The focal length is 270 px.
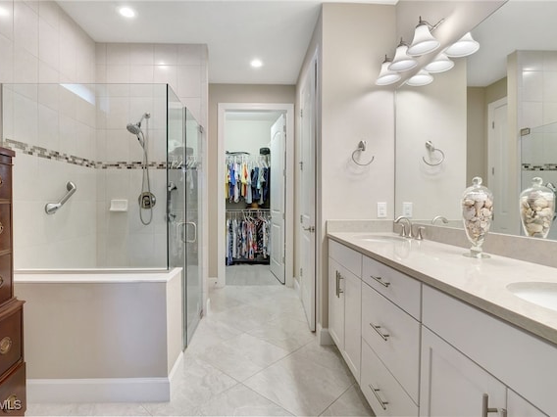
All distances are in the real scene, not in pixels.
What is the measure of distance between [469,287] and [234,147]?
4774mm

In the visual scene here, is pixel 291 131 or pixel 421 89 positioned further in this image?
pixel 291 131

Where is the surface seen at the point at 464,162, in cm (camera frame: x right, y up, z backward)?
(105, 26, -158)

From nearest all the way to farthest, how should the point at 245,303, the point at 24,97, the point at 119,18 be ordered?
1. the point at 24,97
2. the point at 119,18
3. the point at 245,303

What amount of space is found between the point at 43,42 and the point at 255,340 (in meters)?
2.81

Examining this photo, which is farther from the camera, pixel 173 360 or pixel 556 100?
pixel 173 360

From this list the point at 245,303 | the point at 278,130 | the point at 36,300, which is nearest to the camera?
the point at 36,300

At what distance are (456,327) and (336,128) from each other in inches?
64.9

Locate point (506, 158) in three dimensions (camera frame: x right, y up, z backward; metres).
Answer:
(1.05, 0.23, -1.29)

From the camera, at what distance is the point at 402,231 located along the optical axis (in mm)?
1988

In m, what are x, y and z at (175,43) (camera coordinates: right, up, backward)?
(-1.02, 1.62, -2.63)

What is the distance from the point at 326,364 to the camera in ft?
6.19

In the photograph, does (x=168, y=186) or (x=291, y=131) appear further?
(x=291, y=131)

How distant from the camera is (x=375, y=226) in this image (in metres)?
2.17

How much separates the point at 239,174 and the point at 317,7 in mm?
2844

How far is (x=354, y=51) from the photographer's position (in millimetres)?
2127

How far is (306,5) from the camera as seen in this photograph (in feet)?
6.91

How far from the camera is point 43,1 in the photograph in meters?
1.95

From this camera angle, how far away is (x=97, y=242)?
7.29ft

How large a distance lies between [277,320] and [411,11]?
108 inches

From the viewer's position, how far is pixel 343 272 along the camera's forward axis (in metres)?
1.78

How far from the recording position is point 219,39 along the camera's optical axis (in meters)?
2.54

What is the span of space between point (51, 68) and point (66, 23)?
1.50ft
